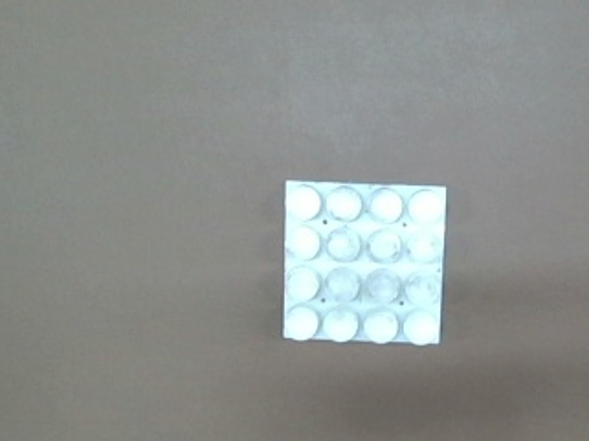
**Question:** Is the surface at (x=399, y=160) more distant from the camera than 100 centimetres?
A. No B. Yes
**Answer:** A. No

**Question:** Can you tell how far the surface at (x=186, y=56) is from the camera?
A. 58.2 centimetres B. 198.1 centimetres C. 365.3 centimetres D. 107.4 centimetres
**Answer:** A. 58.2 centimetres

**Question:** What's the depth to the surface at (x=443, y=348)?
A. 57.0 centimetres B. 149.3 centimetres C. 92.3 centimetres
**Answer:** A. 57.0 centimetres

**Question:** Distance of the surface at (x=444, y=149) from the lens?
A. 55.6 centimetres B. 183.4 centimetres C. 101.0 centimetres D. 30.6 centimetres
**Answer:** A. 55.6 centimetres

**Question:** Estimate how far the surface at (x=483, y=377) lies from the surface at (x=186, y=56) in the physical scene.
A. 35.0 centimetres B. 73.2 centimetres
**Answer:** A. 35.0 centimetres

**Question:** Give me the range from the camera to the surface at (x=483, y=377).
A. 56.6 centimetres B. 29.3 centimetres C. 109.1 centimetres D. 15.2 centimetres
**Answer:** A. 56.6 centimetres

